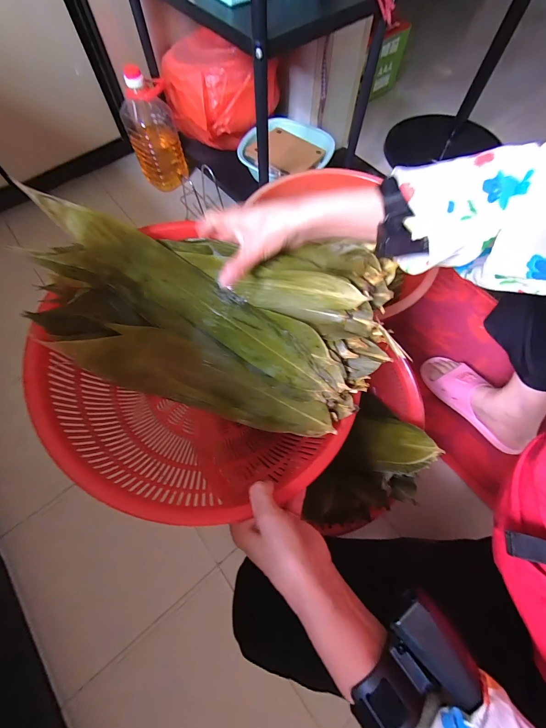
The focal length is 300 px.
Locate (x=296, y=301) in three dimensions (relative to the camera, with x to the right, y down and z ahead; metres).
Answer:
(0.031, -0.082, 0.392)

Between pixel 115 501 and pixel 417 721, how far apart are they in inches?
10.80

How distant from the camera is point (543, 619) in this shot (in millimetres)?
272

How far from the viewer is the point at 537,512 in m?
0.310

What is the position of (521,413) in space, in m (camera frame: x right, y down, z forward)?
(0.459, 0.091, 0.549)

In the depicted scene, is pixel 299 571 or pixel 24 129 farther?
pixel 24 129

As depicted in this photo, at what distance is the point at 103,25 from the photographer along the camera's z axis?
0.699 m

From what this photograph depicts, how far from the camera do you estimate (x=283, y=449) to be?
39.8 centimetres

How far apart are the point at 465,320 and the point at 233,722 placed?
3.099ft

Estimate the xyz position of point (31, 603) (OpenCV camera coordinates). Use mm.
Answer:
(-424, 421, 523)

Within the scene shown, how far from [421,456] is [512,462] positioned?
1.098 ft

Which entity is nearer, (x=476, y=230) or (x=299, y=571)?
(x=299, y=571)

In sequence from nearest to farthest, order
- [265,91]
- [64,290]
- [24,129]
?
1. [64,290]
2. [265,91]
3. [24,129]

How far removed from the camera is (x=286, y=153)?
0.769 m

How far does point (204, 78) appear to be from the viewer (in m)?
0.702

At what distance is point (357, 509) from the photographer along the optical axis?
0.427 m

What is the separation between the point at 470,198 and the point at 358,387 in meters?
0.209

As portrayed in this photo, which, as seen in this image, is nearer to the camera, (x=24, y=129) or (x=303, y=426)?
(x=303, y=426)

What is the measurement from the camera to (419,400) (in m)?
0.459

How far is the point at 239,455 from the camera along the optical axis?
41.5 centimetres

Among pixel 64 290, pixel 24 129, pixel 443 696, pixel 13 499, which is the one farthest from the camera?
pixel 24 129

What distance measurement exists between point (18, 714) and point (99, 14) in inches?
52.78

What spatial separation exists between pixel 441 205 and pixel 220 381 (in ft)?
1.078
